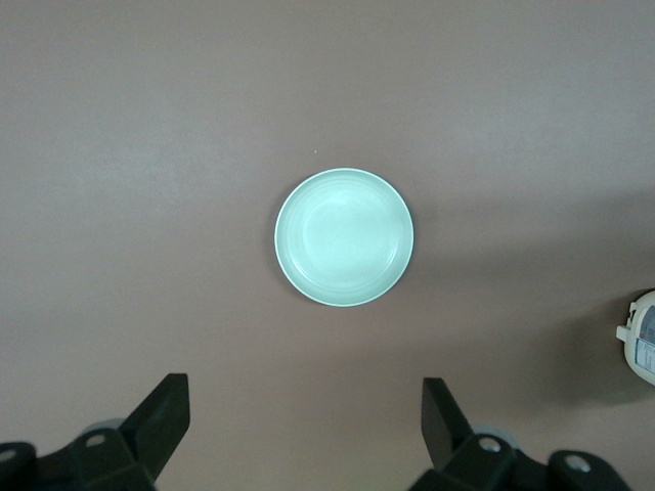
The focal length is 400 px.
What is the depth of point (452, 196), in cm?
53.3
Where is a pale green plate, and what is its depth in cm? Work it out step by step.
Pixel: (344, 230)
Opposite edges: (295, 286), (393, 188)
Size in the image = √((393 − 295)² + (286 − 188)²) = 139 px
Actual size ≈ 18.3 cm
Distance from the camera = focal length × actual size / size in the image = 400 × 18.3 / 139 = 52.7 cm
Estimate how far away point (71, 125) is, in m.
0.514
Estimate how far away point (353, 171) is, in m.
0.516
